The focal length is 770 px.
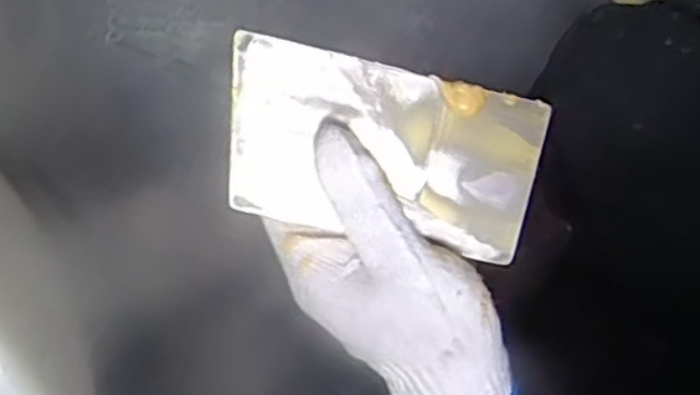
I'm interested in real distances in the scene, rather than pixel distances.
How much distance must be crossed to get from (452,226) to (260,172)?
0.09 meters

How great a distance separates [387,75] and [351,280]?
8.9 cm

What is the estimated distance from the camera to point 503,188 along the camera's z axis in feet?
1.13

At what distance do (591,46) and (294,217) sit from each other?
280 millimetres

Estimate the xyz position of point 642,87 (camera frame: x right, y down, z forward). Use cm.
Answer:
(19.7, -7.4, 51.9)

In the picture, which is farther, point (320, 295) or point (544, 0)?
point (544, 0)

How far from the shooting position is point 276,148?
0.33m

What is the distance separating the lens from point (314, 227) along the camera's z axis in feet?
1.11

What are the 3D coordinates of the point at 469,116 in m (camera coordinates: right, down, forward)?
(0.052, -0.035, 0.336)

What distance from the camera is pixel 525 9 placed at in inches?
40.81

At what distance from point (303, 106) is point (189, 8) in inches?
28.90

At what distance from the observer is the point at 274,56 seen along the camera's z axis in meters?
0.32

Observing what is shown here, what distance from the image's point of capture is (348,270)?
0.33m

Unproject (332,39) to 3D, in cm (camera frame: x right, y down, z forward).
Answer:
(-2.5, -22.0, 107.8)

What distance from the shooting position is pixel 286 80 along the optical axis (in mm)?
327

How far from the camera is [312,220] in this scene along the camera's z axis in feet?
1.11

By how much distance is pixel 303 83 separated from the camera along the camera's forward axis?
328mm

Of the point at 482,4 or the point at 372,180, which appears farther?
the point at 482,4

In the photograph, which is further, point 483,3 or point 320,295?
point 483,3

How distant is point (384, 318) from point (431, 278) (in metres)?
0.03

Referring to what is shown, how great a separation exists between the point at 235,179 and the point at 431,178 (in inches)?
3.36
